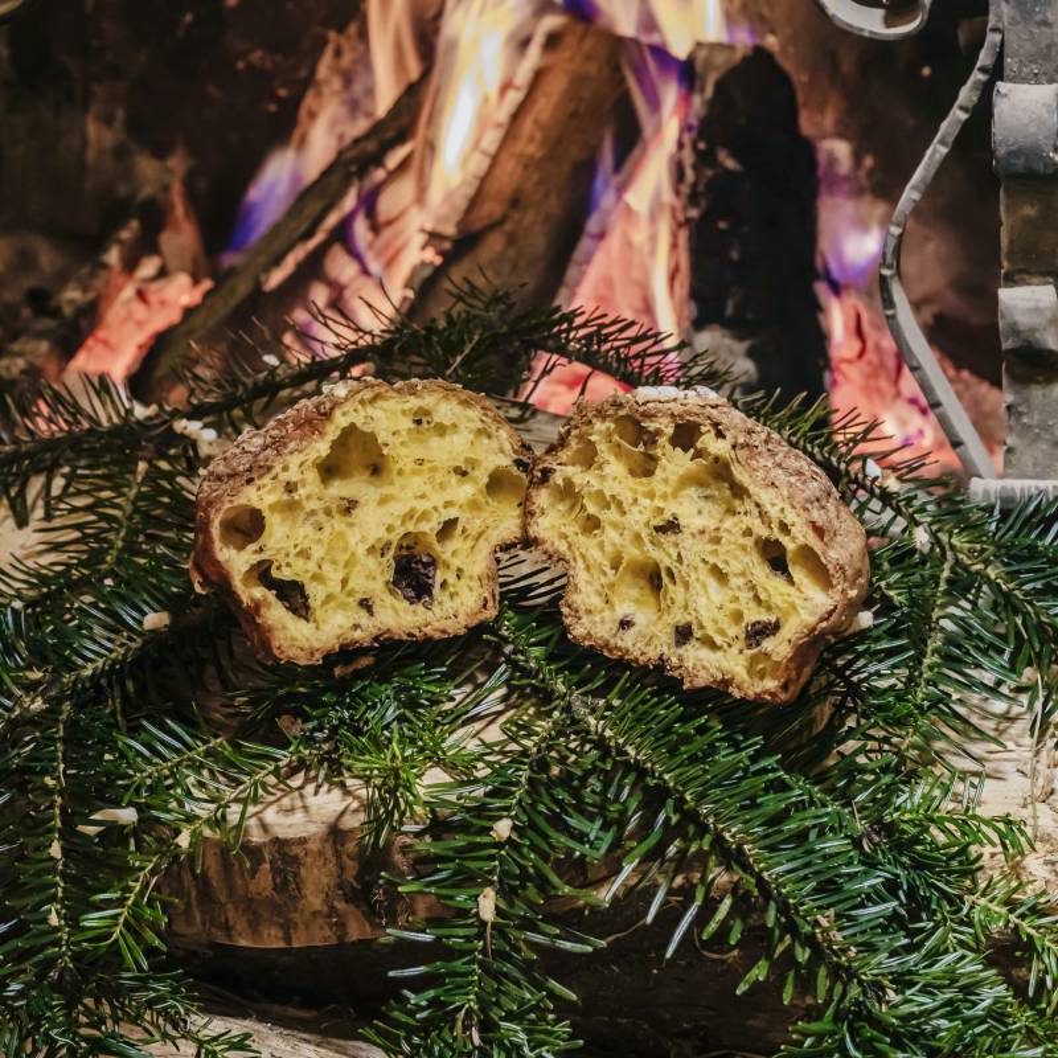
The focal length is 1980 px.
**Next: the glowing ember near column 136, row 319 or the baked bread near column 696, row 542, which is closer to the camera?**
The baked bread, by the look of it.

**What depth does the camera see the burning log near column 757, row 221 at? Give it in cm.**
Approximately 100.4cm.

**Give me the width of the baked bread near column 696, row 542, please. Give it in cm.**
About 12.3cm, judging by the image.

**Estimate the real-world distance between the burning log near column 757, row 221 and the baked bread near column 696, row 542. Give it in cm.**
Approximately 32.2cm.

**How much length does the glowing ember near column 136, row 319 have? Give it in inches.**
3.3in or so.

